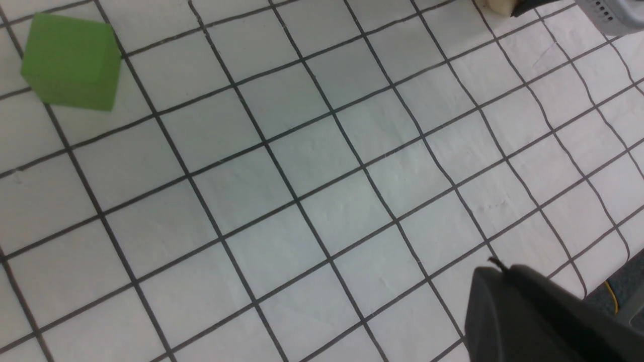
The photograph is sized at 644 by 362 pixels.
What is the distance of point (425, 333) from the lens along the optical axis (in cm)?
25.9

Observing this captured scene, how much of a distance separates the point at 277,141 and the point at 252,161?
2.0 centimetres

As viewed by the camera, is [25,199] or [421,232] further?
[421,232]

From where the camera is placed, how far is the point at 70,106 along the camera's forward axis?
0.24 m

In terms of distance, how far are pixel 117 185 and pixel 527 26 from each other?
30.8 centimetres

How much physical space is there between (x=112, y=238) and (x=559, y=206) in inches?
10.99

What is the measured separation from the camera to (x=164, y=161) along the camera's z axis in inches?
9.89

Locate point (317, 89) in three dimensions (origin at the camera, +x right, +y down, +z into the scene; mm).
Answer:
(-5, -61, 286)

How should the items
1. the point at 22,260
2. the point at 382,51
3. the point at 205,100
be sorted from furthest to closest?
the point at 382,51 > the point at 205,100 > the point at 22,260

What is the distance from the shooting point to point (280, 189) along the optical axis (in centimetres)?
26.4

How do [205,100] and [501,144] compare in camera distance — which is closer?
[205,100]

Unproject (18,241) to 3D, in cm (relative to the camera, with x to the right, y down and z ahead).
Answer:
(-15.0, 2.7, 22.4)

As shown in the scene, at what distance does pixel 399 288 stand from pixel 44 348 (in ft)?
0.60

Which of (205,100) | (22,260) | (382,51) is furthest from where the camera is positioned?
(382,51)

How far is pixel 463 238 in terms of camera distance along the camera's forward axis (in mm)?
284

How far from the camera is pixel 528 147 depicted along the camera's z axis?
0.32 m

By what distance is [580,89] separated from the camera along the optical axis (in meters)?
0.34

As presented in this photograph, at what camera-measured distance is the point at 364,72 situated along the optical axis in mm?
297

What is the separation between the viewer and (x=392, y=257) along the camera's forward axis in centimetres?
26.8

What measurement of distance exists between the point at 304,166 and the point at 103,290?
125 millimetres

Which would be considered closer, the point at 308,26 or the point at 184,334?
the point at 184,334

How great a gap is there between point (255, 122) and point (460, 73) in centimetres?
14.9

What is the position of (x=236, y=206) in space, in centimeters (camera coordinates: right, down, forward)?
(-4.9, 1.1, 25.5)
